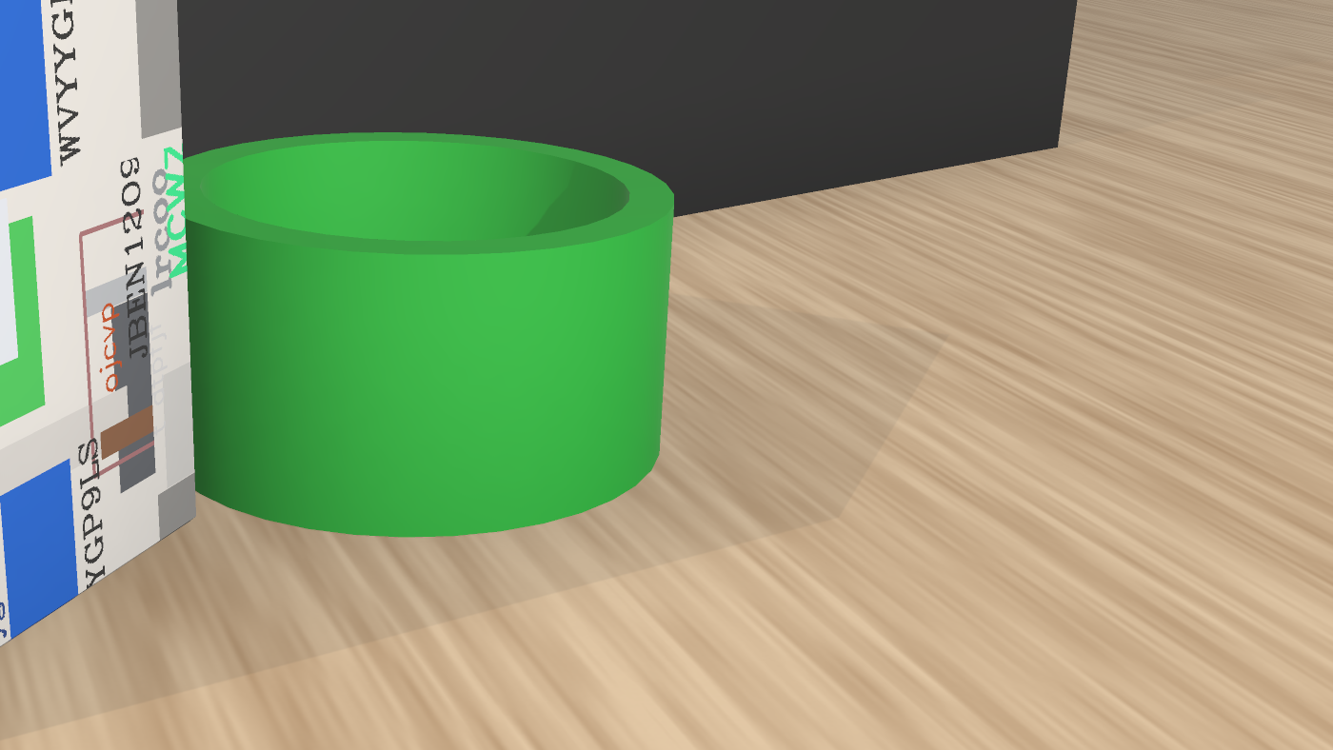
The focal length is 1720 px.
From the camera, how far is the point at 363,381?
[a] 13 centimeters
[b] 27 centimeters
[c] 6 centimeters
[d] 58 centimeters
[b]
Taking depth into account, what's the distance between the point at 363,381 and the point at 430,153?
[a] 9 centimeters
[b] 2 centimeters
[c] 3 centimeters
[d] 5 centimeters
[a]
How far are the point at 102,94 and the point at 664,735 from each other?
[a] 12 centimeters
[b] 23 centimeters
[a]
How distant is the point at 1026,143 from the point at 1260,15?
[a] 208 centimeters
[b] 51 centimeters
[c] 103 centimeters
[b]
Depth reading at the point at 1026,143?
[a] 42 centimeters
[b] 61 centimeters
[b]
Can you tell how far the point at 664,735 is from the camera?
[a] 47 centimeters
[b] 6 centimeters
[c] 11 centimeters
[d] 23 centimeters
[d]
